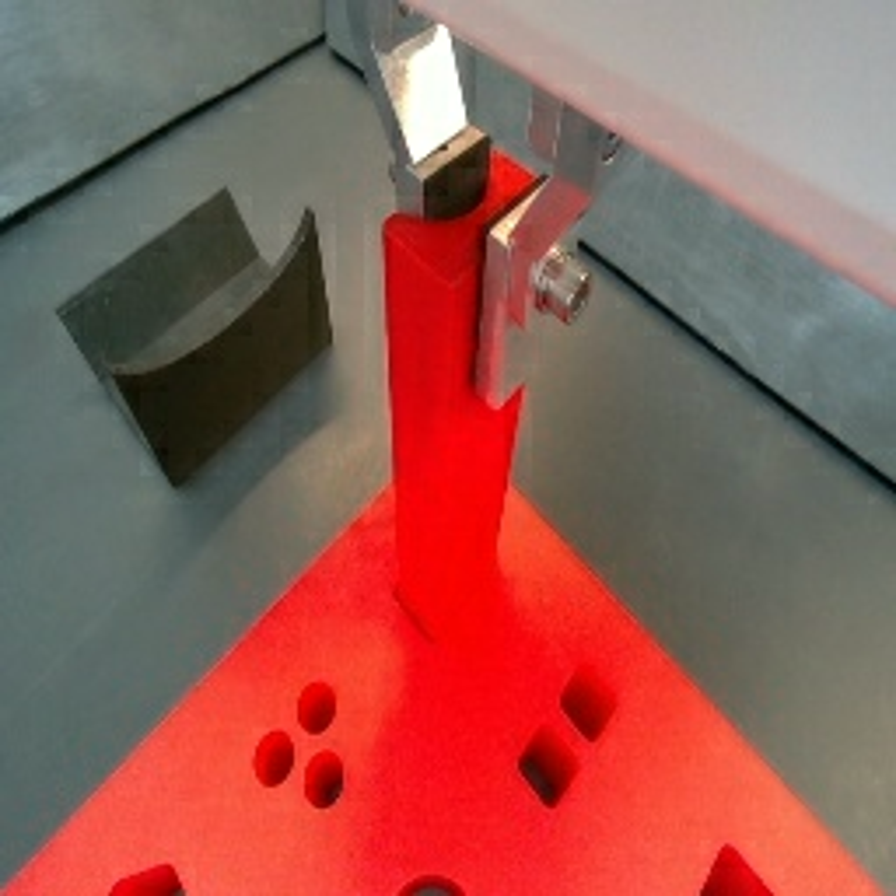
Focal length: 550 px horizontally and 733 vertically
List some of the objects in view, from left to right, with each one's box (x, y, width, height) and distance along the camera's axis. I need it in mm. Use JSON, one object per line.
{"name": "red board with holes", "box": [7, 161, 871, 735], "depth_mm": 212}
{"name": "dark gray curved block", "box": [60, 192, 272, 294], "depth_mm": 350}

